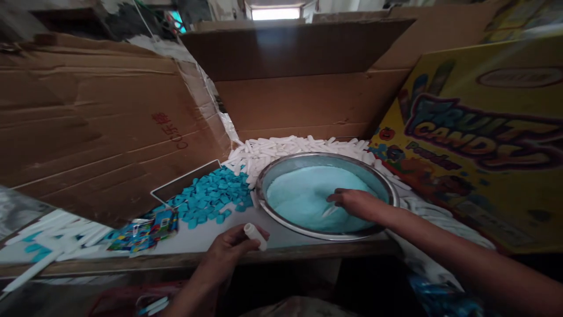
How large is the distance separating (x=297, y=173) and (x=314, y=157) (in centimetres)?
10.3

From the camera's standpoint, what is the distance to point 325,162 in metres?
0.541

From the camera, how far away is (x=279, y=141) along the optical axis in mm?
637

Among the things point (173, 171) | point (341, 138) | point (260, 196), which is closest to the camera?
point (260, 196)

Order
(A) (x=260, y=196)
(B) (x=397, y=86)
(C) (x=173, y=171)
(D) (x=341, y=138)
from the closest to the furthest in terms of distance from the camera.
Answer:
(A) (x=260, y=196)
(C) (x=173, y=171)
(B) (x=397, y=86)
(D) (x=341, y=138)

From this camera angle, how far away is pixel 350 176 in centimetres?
47.1

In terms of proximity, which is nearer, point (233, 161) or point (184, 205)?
point (184, 205)

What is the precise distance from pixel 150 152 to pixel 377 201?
54.2cm

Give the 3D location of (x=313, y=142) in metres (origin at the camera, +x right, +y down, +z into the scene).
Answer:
(0.171, -0.101, 0.646)

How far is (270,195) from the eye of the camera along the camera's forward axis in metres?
0.421

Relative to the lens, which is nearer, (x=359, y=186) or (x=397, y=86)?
(x=359, y=186)

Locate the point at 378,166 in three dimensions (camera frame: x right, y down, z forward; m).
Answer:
(0.412, 0.041, 0.562)

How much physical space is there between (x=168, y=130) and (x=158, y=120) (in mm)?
39

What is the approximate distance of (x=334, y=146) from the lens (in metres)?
0.620

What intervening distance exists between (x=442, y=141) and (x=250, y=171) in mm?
583

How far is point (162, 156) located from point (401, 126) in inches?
30.49

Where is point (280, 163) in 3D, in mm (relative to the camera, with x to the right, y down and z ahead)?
(12, 20, 512)

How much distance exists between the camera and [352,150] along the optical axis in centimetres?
63.5

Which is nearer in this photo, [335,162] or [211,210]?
[211,210]

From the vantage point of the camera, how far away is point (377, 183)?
404 millimetres

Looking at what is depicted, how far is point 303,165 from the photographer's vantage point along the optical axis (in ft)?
1.979

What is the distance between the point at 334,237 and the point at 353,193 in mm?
121

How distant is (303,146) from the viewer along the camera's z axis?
0.601m
